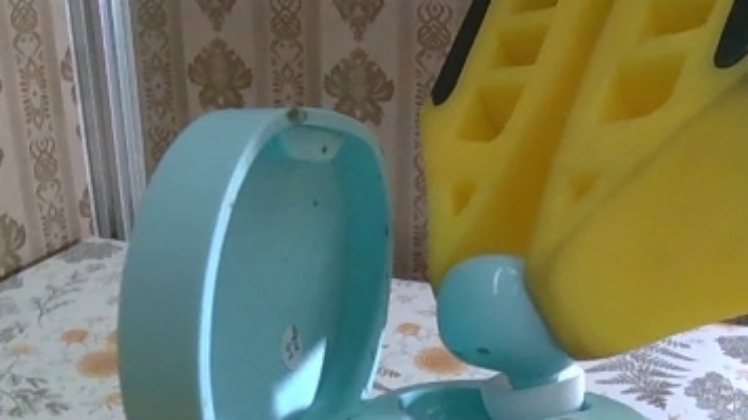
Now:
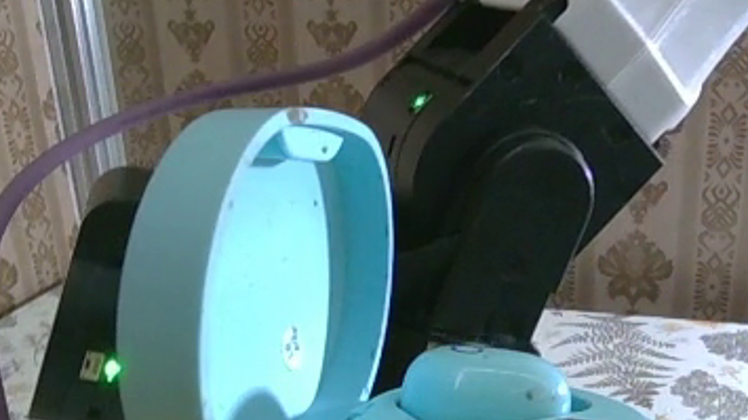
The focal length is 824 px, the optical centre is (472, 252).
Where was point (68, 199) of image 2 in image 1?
[80, 162]
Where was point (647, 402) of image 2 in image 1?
[661, 401]
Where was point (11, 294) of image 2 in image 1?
[18, 255]
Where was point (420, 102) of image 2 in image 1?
moved
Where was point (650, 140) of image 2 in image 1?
moved
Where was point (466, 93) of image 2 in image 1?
moved
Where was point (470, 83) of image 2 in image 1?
moved
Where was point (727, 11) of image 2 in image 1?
moved
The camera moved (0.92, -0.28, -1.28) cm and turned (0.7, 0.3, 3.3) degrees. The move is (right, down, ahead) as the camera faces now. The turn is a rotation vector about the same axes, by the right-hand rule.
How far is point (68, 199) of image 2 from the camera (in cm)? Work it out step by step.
Same point in image 1: (80, 162)
Lens distortion: small
Corrected for the turn = (80, 162) rotated by (-0.7, -0.3, -3.3) degrees = (71, 195)
Shift in y = 195 - 199 = -4 px, too small to triangulate
Depth by eye: about 81.8 cm
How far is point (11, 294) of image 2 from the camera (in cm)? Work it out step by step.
Same point in image 1: (18, 255)
Lens distortion: small
Corrected for the turn = (18, 255) rotated by (-0.7, -0.3, -3.3) degrees = (13, 291)
Shift in y = 291 - 294 = -3 px, too small to triangulate
Depth by eye: about 75.0 cm
